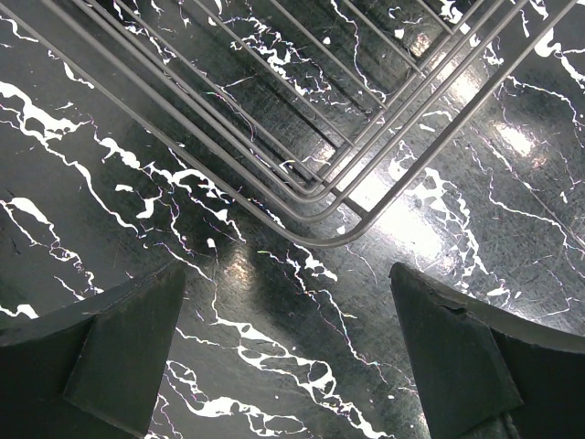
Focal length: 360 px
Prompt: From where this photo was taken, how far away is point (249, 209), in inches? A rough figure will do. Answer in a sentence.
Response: From the lens, point (249, 209) is about 10 inches away.

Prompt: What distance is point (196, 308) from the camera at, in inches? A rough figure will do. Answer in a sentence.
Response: The distance between the lens and point (196, 308) is 10 inches.

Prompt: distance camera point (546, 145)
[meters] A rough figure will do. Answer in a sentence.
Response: The distance from the camera to point (546, 145) is 0.25 meters.

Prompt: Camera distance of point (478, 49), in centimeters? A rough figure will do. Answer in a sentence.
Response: In this image, the depth of point (478, 49) is roughly 24 centimeters.

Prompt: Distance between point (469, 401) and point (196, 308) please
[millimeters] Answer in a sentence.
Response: Taking depth into account, point (469, 401) and point (196, 308) are 199 millimeters apart.

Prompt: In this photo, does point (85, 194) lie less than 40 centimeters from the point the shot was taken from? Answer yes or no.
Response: yes

